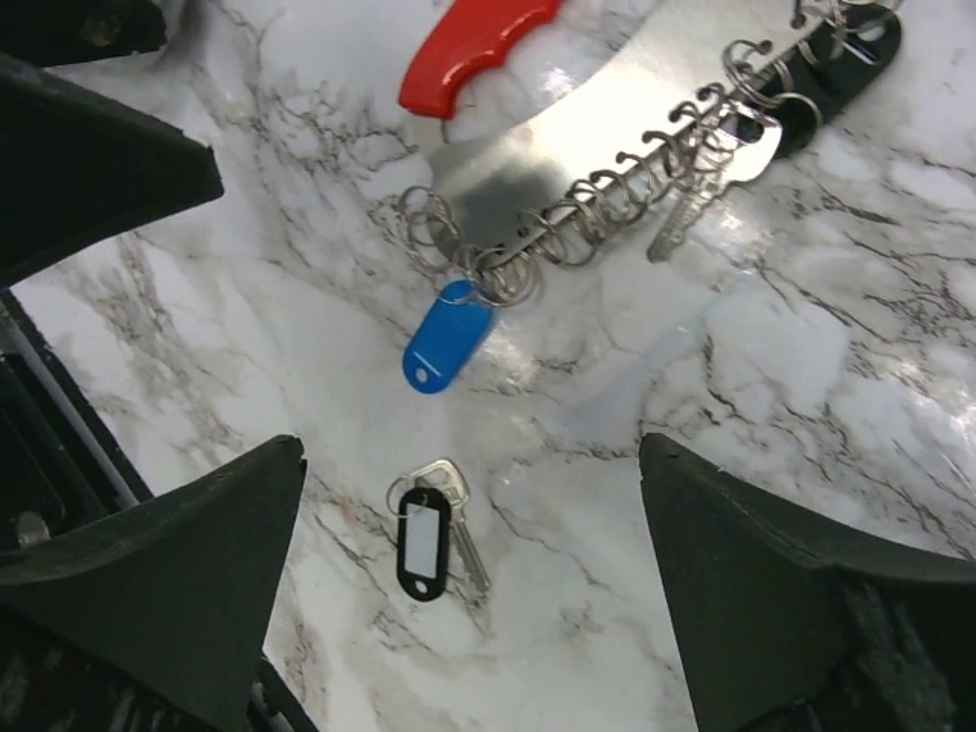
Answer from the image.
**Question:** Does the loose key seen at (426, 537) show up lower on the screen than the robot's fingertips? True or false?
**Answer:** True

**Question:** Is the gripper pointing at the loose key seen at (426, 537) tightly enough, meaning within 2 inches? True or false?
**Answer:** False

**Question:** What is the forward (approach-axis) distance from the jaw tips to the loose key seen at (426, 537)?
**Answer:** 0.8 inches

